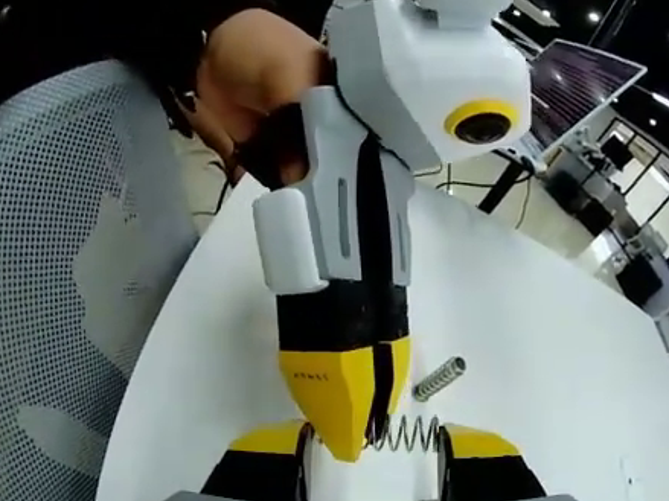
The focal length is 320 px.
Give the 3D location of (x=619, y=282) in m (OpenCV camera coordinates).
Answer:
(3.791, 0.306, 3.072)

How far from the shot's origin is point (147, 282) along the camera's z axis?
0.231m

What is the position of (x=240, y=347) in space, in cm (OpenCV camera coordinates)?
(-7.1, 7.0, 22.4)

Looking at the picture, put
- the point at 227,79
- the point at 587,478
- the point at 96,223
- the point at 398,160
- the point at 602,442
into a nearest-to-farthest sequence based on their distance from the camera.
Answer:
the point at 227,79 < the point at 398,160 < the point at 96,223 < the point at 587,478 < the point at 602,442

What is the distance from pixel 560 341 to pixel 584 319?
14.4cm

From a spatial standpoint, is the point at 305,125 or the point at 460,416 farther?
the point at 460,416

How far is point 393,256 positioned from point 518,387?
262 millimetres

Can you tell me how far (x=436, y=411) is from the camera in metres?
0.234

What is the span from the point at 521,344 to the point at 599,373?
0.196 meters

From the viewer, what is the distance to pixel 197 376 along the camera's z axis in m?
0.197

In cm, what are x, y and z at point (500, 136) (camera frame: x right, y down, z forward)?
(6.5, -4.8, 11.2)

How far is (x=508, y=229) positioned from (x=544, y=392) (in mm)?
339

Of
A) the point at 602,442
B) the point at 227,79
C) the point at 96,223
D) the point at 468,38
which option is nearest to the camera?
the point at 468,38

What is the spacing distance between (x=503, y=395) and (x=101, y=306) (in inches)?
14.35

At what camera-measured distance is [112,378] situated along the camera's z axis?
188mm

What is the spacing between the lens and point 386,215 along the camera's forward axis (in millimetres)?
138

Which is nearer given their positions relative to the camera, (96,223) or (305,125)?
(305,125)

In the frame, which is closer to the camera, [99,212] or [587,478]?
[99,212]

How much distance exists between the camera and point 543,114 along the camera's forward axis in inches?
16.08

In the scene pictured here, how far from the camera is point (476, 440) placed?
80mm

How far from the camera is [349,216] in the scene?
0.106 metres

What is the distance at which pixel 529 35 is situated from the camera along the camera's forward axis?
3.892 metres

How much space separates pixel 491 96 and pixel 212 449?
231mm
